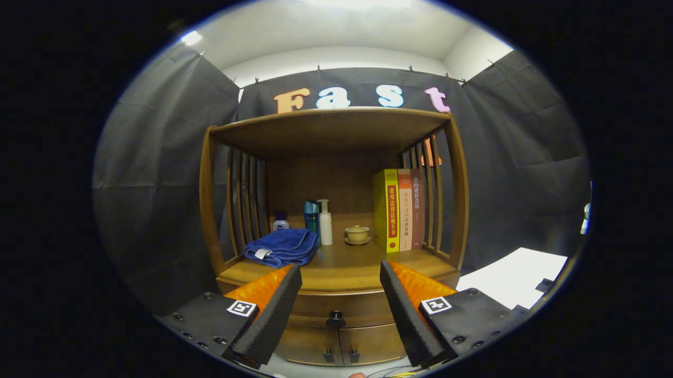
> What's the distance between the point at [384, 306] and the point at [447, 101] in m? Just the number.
1.128
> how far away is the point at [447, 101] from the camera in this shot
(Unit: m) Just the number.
0.714
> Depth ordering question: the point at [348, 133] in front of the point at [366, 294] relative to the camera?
no
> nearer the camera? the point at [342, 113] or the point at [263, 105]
point at [342, 113]
